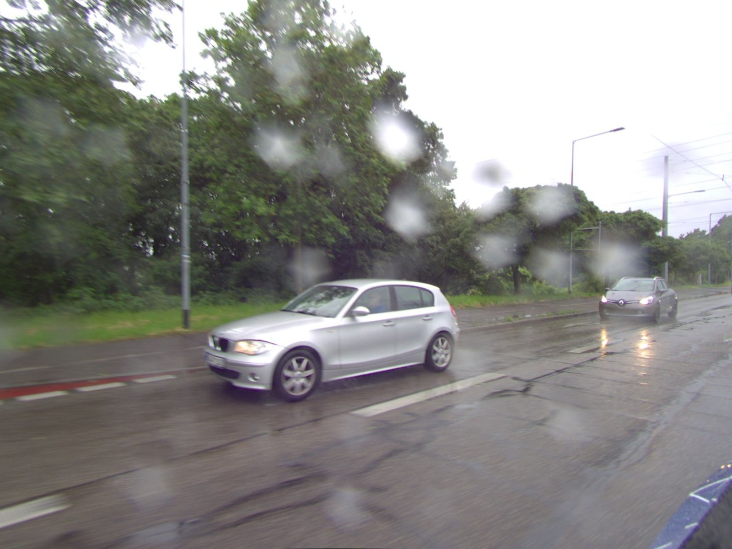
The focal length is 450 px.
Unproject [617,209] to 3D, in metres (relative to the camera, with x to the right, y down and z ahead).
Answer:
(15.46, -3.88, 28.95)

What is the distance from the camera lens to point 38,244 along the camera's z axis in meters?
13.1

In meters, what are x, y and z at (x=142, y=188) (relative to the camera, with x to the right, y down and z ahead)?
(-9.91, -3.69, 19.57)

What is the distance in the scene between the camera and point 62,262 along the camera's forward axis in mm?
15717

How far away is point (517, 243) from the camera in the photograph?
74.7 feet

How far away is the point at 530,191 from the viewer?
873 inches

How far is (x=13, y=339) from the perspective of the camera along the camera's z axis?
7.85 metres

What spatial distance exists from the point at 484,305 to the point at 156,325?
12.4 meters

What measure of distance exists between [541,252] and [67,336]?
21.3 meters

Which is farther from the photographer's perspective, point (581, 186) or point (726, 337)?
point (581, 186)

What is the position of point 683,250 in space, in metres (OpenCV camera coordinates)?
(24.78, -1.81, 37.04)

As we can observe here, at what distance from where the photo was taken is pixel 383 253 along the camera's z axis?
65.0ft

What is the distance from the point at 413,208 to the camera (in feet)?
95.3

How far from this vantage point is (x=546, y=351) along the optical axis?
8.95m

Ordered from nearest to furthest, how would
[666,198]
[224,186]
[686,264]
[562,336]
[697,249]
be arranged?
[562,336], [224,186], [666,198], [697,249], [686,264]

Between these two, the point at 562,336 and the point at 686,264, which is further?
the point at 686,264

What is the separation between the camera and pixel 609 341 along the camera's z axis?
10402 mm

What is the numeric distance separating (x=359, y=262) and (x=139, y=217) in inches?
390

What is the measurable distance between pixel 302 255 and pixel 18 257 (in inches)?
404

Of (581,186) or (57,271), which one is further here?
(581,186)

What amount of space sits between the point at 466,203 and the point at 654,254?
18.5 m

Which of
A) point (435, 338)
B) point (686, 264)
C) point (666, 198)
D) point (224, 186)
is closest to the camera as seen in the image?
point (435, 338)

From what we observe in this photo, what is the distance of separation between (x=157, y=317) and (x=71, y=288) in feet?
16.4
